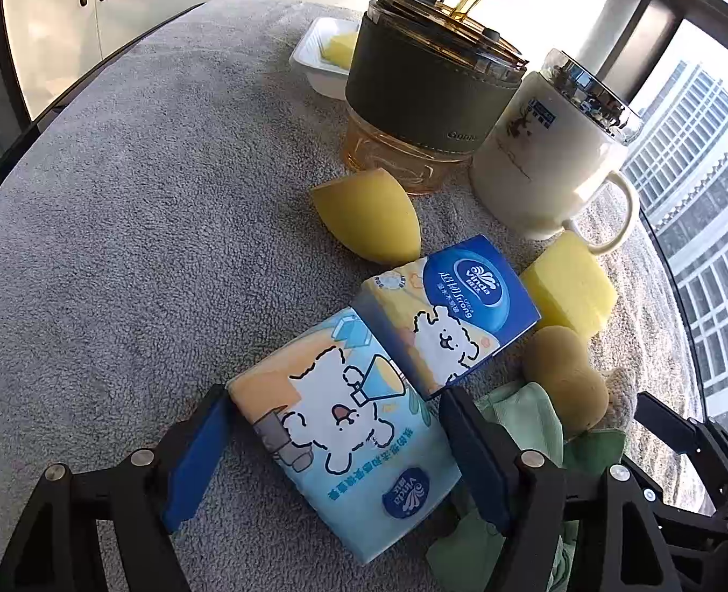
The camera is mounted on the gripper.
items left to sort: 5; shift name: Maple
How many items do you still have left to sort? 5 items
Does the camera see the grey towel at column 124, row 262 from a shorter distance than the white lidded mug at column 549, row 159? yes
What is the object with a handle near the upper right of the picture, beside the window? a white lidded mug
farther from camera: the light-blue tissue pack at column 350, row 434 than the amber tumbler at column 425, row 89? no
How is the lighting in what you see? It is bright daylight, with the area by the window at the upper right looking washed out.
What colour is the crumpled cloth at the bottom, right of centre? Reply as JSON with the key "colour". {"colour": "green"}
